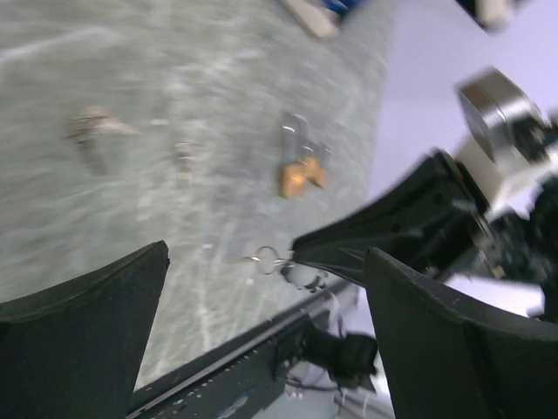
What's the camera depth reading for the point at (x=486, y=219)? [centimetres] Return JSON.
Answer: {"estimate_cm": 20.9}
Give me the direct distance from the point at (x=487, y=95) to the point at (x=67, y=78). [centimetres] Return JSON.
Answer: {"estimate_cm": 26.5}
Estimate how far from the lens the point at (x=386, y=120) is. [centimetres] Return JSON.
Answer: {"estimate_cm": 81.3}
